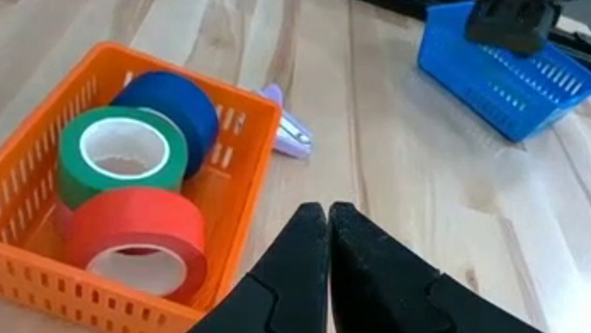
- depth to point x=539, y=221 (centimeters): 42.1
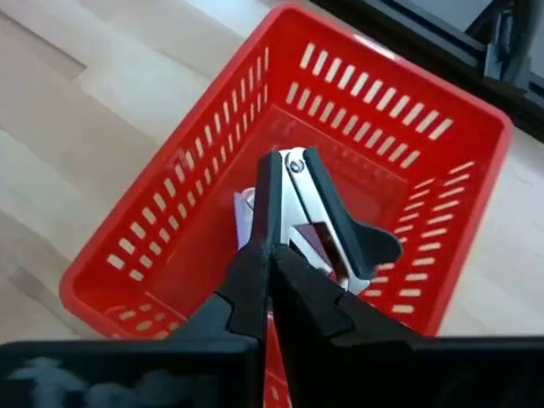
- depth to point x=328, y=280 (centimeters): 8.3
